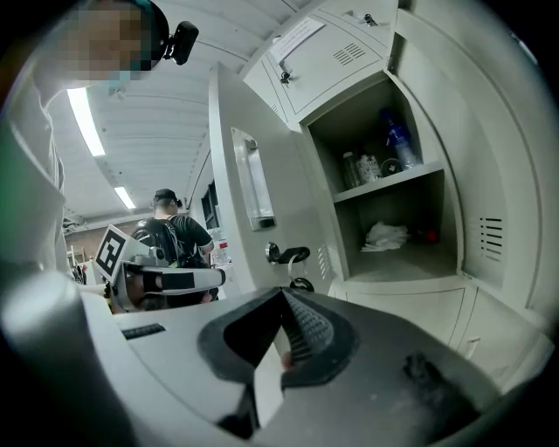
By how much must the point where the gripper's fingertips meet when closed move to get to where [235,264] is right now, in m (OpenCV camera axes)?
(-0.033, -0.015, 0.006)

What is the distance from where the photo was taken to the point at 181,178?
9.374 feet

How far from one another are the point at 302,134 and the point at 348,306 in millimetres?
364

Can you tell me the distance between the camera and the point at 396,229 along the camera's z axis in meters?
0.409

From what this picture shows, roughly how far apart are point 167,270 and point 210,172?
3.130 meters

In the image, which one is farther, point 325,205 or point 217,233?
point 217,233

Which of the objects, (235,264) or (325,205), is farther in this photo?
(325,205)

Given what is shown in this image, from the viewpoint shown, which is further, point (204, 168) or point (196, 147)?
point (204, 168)

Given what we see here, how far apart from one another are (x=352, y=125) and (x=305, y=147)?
0.218 m

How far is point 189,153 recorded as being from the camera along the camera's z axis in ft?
7.070

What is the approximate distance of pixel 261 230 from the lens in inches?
4.91

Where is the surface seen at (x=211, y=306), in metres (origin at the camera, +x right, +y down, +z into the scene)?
(-0.041, 0.051, 0.067)

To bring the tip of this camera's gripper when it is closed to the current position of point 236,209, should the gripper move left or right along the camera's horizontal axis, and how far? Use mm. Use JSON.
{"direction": "left", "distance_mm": 31}

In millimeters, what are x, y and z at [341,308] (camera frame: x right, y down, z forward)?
(37, 51, 65)

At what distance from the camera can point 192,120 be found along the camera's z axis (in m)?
1.486

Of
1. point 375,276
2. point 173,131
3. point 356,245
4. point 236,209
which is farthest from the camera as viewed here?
point 173,131

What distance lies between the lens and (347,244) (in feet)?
1.250

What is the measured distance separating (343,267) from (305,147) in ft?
1.022

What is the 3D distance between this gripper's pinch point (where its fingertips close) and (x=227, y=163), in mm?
115

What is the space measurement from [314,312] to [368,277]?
0.292m

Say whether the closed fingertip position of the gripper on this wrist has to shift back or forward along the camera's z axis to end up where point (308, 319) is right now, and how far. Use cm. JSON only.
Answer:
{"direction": "back", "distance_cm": 4.0}

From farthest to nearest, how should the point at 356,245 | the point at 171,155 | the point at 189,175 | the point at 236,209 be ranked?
the point at 189,175 → the point at 171,155 → the point at 356,245 → the point at 236,209

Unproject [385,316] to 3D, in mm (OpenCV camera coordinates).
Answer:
(56, 50, 49)

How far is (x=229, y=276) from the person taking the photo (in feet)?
4.462

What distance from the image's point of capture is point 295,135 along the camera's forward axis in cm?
31.6

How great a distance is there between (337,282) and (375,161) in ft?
1.265

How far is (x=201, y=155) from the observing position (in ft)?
7.411
